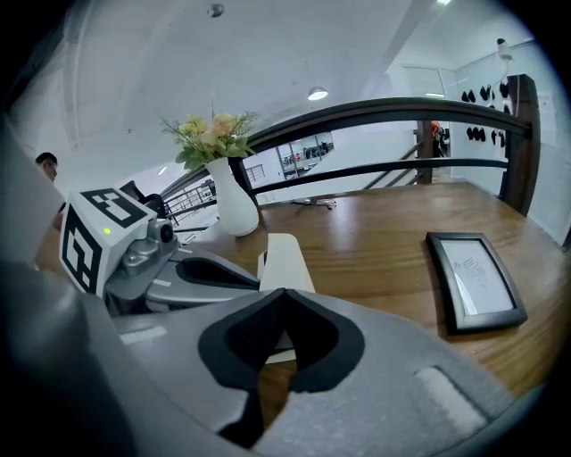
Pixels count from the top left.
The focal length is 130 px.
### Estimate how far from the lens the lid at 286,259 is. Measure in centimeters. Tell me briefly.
The distance between the lens and the lid at 286,259 is 15.5 cm.

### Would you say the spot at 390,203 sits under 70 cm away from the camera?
Yes

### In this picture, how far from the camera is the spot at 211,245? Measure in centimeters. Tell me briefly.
The spot at 211,245 has a depth from the camera of 36.3 cm.

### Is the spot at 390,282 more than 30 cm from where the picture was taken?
No

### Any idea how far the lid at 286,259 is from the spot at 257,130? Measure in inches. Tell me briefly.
The estimated distance from the spot at 257,130 to the lid at 286,259 is 21.6 in.

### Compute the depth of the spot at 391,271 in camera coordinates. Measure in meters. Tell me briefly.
From the viewpoint of this photo, the spot at 391,271 is 0.146 m away.

